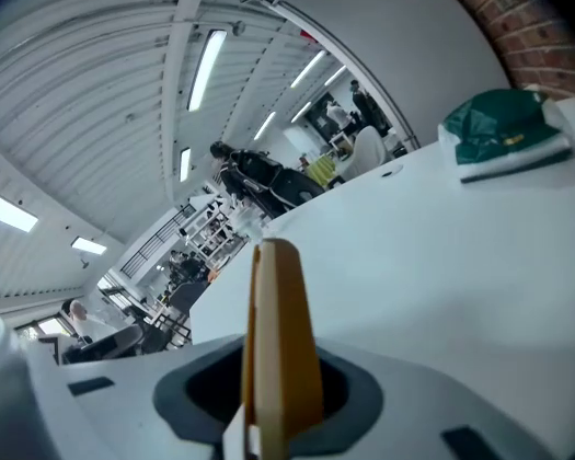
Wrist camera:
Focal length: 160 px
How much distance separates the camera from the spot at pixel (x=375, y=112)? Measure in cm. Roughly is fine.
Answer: 327 centimetres
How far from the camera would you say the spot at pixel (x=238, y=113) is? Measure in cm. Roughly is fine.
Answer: 345 centimetres
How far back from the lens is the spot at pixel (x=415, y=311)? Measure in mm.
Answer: 105 millimetres
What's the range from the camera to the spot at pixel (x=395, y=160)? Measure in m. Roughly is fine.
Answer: 0.37 metres
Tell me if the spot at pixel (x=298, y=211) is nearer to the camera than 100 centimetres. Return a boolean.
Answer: true
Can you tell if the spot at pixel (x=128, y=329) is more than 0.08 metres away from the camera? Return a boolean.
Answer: true
